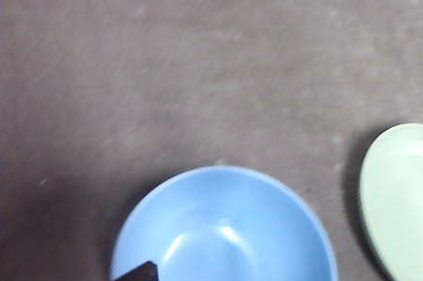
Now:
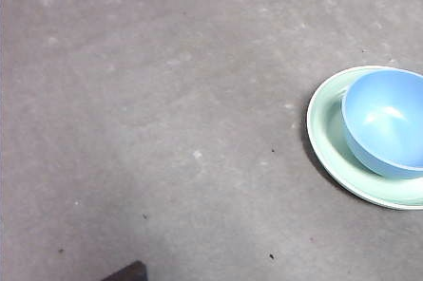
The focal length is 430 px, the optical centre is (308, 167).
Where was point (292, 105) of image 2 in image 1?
[340, 140]
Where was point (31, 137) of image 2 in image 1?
[6, 63]
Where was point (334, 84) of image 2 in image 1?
[395, 135]
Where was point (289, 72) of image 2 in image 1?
[345, 99]
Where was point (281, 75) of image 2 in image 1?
[336, 99]
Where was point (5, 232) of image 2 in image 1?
out of view
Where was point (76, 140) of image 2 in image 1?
[67, 90]
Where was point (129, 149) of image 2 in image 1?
[135, 128]
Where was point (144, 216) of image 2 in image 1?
hidden
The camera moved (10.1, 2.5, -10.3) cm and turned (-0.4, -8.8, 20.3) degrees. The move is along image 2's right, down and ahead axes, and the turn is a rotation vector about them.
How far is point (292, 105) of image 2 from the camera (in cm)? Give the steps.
Match in image 1: (340, 140)
Lens distortion: small
With the camera's turn undone = (340, 140) rotated by (0.4, 8.8, -20.3) degrees = (394, 115)
Parallax in x = 394 - 292 = 102 px
Pixels from centre = 394 - 308 = 86 px
Depth = (focal length * move right - pixels from centre * move ahead) / parallax = (430 * 10.1 - 86 * (-10.3)) / 102 = (4343 - (-885.8)) / 102 = 5228.8 / 102 = 51.3 cm
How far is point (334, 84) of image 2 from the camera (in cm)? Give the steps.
Match in image 1: (395, 135)
Lens distortion: small
With the camera's turn undone = (395, 135) rotated by (0.4, 8.8, -20.3) degrees = (447, 89)
Parallax in x = 447 - 334 = 113 px
Pixels from centre = 447 - 308 = 139 px
Depth = (focal length * move right - pixels from centre * move ahead) / parallax = (430 * 10.1 - 139 * (-10.3)) / 113 = (4343 - (-1431.7)) / 113 = 5774.7 / 113 = 51.1 cm
